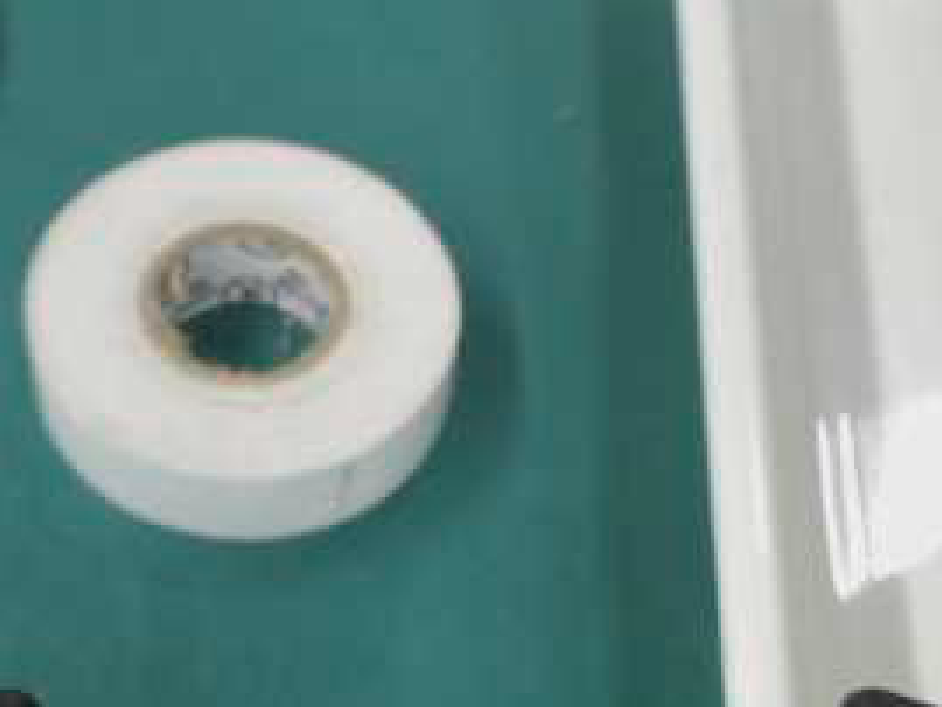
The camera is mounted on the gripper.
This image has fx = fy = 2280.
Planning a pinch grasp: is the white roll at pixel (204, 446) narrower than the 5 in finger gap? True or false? true
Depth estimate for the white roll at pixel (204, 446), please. 37.9 cm
